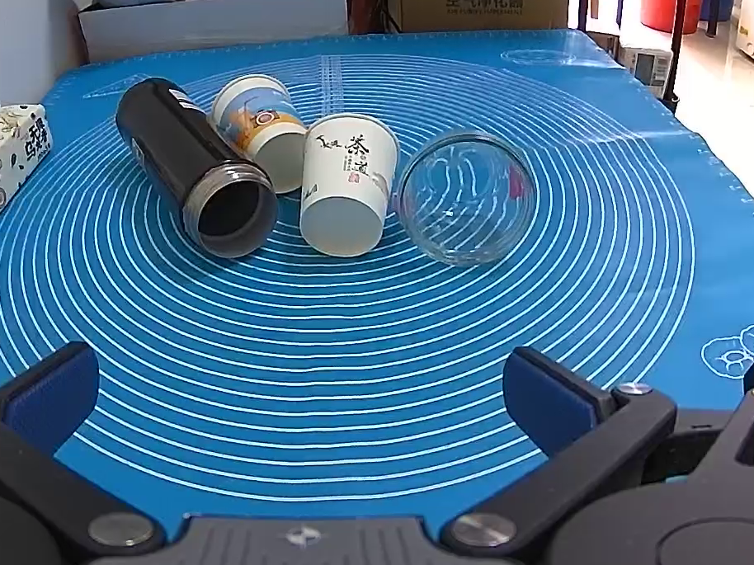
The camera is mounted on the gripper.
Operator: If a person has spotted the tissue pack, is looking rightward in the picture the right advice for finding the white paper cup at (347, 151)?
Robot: Yes
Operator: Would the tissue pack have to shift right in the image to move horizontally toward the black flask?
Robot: Yes
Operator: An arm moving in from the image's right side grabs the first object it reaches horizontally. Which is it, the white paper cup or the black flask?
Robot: The white paper cup
